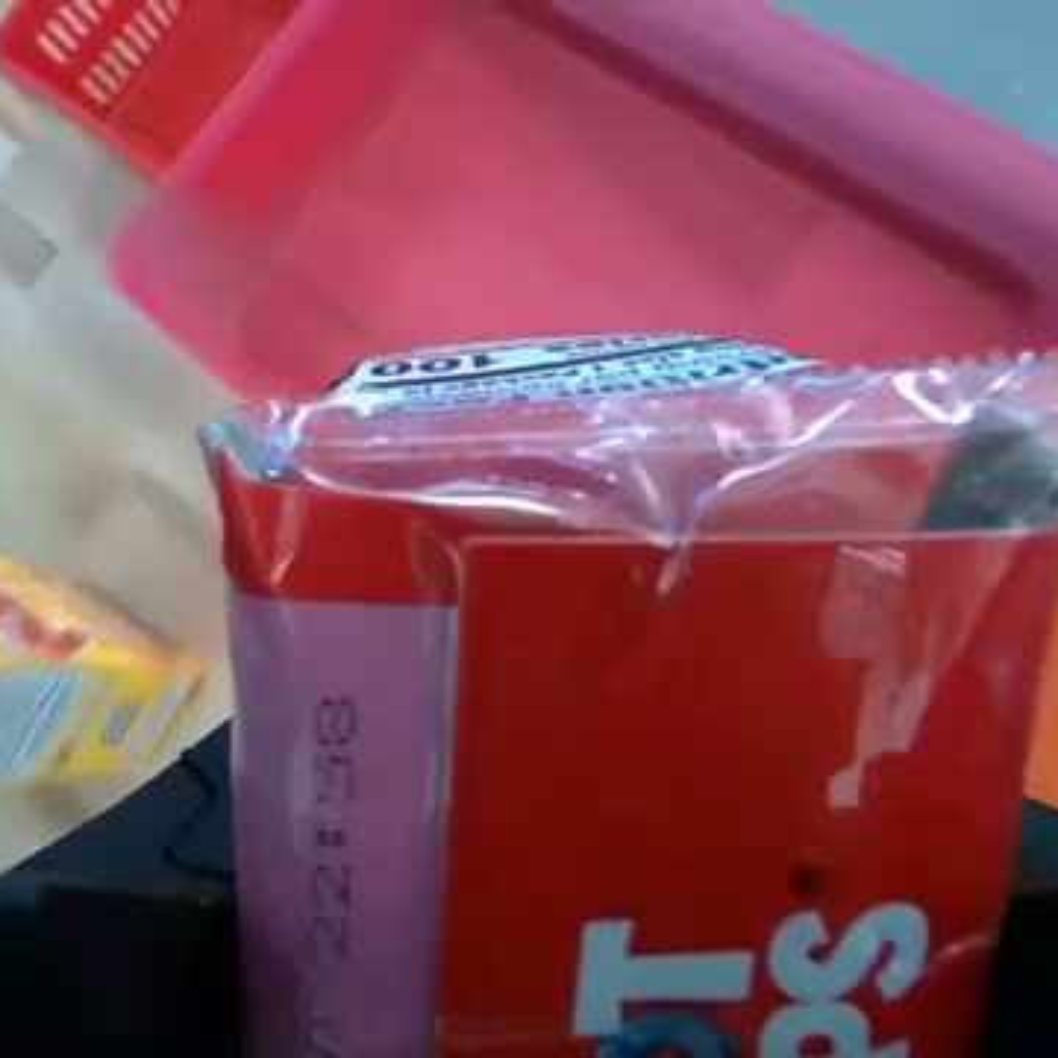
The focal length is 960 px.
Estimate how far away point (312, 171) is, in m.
0.362
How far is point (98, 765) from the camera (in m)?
0.315
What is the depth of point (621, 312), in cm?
33.5
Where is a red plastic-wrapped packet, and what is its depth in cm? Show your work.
Position in the image: (645, 568)
Edge pixels: (242, 696), (1035, 696)
Span in pixels = 1035 - 242 = 793 px
True span: about 3.9 cm
Depth = focal length * true span / span in pixels = 960 * 3.9 / 793 = 4.7 cm
